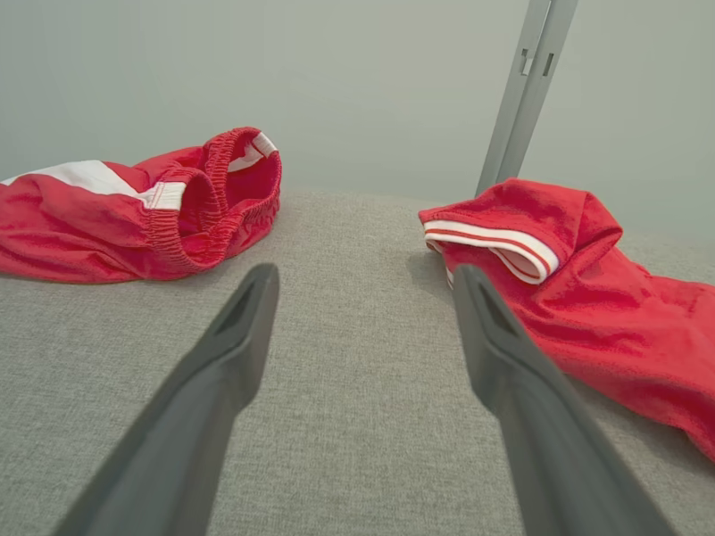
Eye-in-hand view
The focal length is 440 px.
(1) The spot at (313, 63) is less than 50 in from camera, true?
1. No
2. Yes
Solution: 2
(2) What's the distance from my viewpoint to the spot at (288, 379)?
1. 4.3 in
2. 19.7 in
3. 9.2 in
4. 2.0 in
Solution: 3
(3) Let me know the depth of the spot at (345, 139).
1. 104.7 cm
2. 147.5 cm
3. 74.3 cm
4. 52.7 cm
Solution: 3
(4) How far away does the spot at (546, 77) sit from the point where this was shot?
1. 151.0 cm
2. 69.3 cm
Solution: 2
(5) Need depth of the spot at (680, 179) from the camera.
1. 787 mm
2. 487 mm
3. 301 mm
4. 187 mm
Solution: 1
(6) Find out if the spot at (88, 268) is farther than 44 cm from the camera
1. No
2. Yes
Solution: 1
